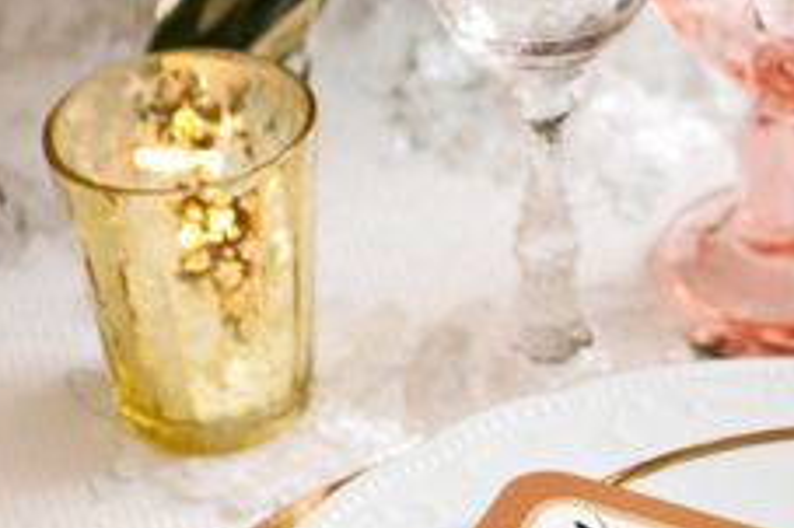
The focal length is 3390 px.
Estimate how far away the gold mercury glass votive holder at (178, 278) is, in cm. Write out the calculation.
Opposite edges: (180, 51), (180, 455)
Real size ≈ 11.4 cm
Size in the image = 455 - 51 = 404 px
Distance = focal length * real size / size in the image = 3390 * 11.4 / 404 = 95.7 cm
